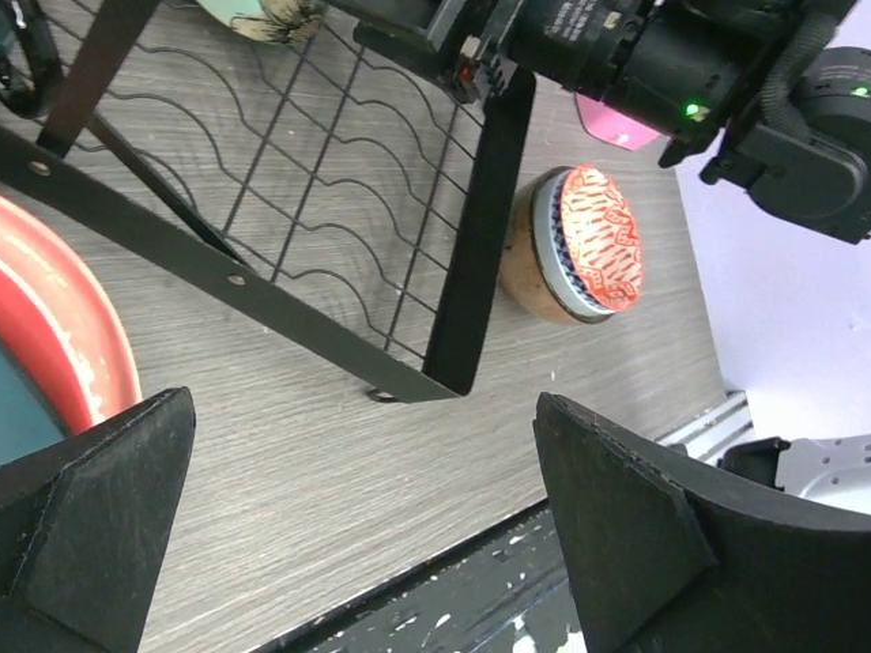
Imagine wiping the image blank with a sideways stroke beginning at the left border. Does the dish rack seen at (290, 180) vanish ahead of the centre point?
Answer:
Yes.
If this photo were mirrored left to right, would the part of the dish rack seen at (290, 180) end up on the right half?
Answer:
Yes.
